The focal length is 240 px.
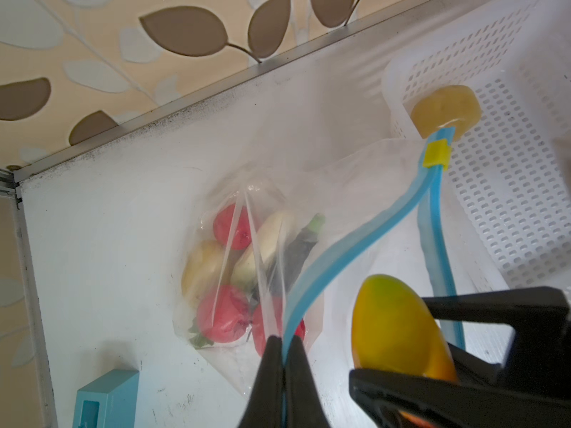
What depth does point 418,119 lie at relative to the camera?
315 millimetres

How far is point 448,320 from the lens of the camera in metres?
0.125

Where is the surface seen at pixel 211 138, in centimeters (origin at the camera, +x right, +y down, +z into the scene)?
(-12.2, -11.7, 39.5)

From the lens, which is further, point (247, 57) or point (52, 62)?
point (247, 57)

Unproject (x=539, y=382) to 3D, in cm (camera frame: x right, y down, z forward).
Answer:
(11.7, 7.3, 11.0)

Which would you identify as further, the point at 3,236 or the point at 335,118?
the point at 3,236

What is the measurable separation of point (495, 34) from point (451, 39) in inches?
2.93

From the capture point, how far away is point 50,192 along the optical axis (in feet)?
1.353

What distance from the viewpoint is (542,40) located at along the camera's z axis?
31.0 centimetres

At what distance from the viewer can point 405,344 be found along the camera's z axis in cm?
10.8

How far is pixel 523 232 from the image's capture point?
0.323 m

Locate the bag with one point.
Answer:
(332, 177)

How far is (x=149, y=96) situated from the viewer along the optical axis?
40.5 cm

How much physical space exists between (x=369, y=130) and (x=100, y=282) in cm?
48.0

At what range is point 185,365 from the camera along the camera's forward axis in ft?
1.141

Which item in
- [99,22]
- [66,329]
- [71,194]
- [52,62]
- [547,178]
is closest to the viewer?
[99,22]

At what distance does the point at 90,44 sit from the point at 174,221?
23.8cm

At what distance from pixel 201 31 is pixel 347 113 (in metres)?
0.241
